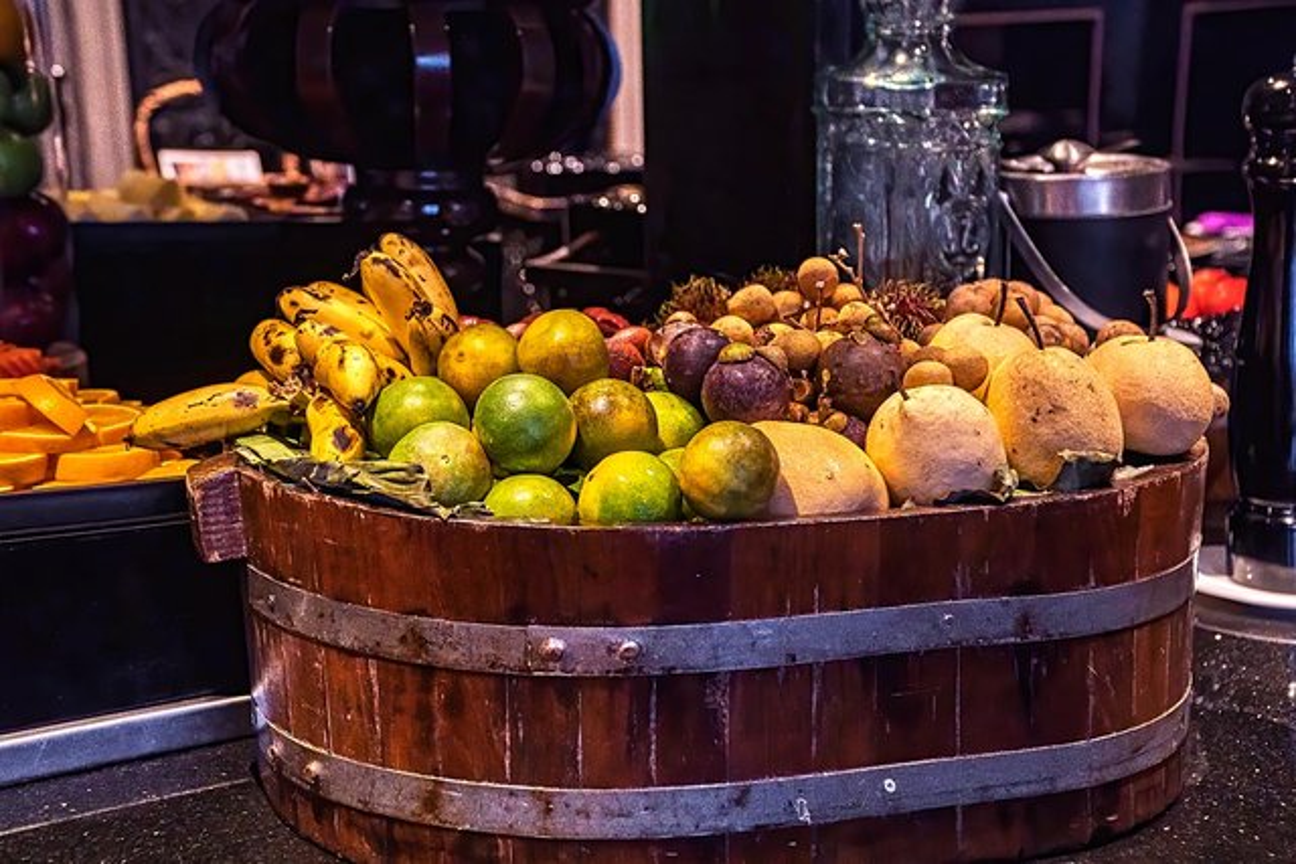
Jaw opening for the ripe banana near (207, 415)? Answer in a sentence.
The true width of the ripe banana near (207, 415) is 0.04 meters.
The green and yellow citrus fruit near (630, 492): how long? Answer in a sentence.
Tip to tip, the green and yellow citrus fruit near (630, 492) measures about 0.06 meters.
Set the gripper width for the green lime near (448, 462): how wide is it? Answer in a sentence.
For the green lime near (448, 462), the width is 0.06 meters.
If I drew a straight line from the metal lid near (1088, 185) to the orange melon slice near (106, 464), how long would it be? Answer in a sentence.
The 3D distance between the metal lid near (1088, 185) and the orange melon slice near (106, 464) comes to 1.07 meters.
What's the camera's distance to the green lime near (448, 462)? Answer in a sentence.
Looking through the camera, the green lime near (448, 462) is about 1.39 meters away.
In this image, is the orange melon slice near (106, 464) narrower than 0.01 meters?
no
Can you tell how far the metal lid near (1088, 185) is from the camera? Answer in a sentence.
From the look of it, the metal lid near (1088, 185) is 2.19 meters from the camera.
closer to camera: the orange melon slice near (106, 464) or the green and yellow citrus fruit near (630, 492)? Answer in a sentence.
The orange melon slice near (106, 464) and the green and yellow citrus fruit near (630, 492) differ in depth, and the closer of them is the green and yellow citrus fruit.
